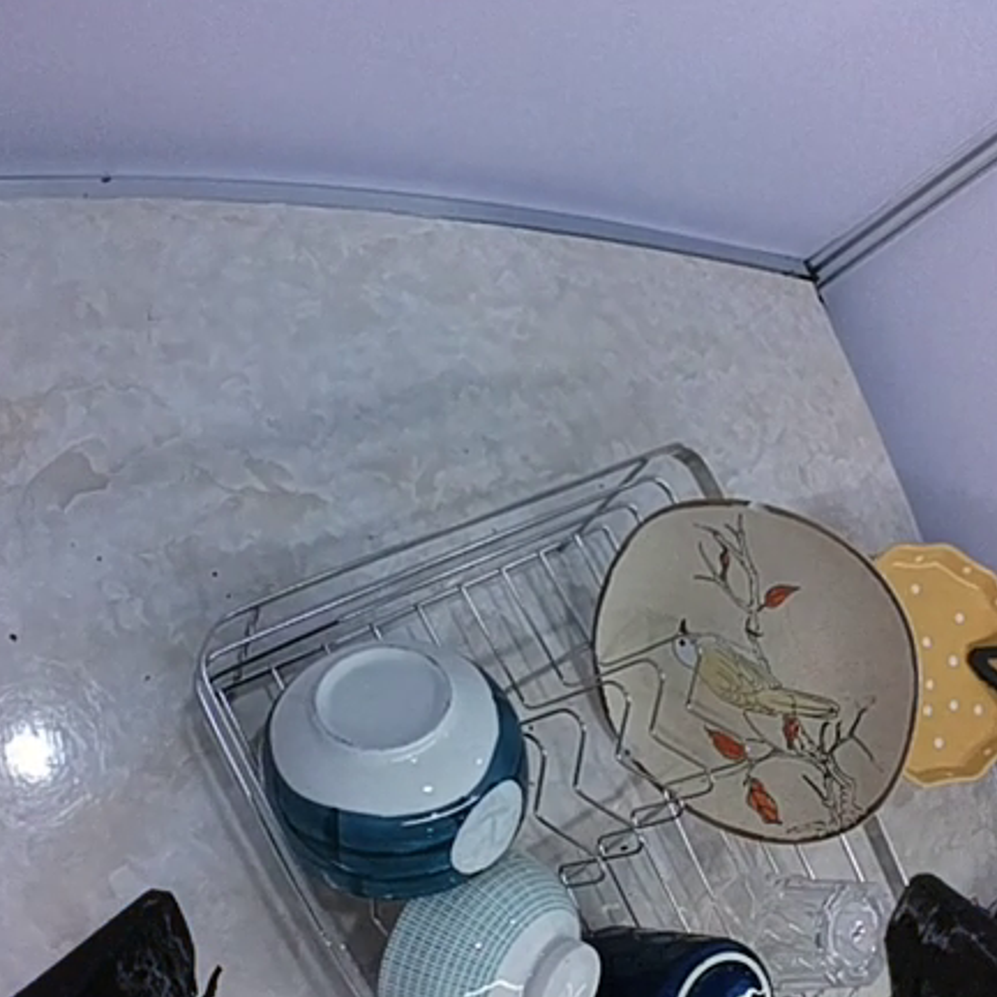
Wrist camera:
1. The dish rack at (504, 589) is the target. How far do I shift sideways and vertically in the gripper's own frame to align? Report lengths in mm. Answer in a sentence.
In the gripper's frame, pointing the fingers straight at the dish rack at (504, 589) calls for a shift of 14 millimetres to the left and 160 millimetres down.
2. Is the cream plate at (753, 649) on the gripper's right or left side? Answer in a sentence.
In this image, the cream plate at (753, 649) sits on the gripper's right.
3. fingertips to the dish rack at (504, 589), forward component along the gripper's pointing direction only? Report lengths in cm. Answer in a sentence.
Along the tool axis, the dish rack at (504, 589) sits beyond the tool tip by 36.7 centimetres.
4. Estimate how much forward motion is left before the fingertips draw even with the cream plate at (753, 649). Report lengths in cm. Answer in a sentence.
Along the tool axis, the cream plate at (753, 649) sits beyond the tool tip by 29.2 centimetres.
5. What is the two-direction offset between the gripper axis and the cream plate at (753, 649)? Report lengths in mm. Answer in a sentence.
The in-plane displacement from the gripper axis to the cream plate at (753, 649) amounts to 121 millimetres to the right and 156 millimetres down.
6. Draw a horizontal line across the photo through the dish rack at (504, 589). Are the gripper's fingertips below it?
Yes.
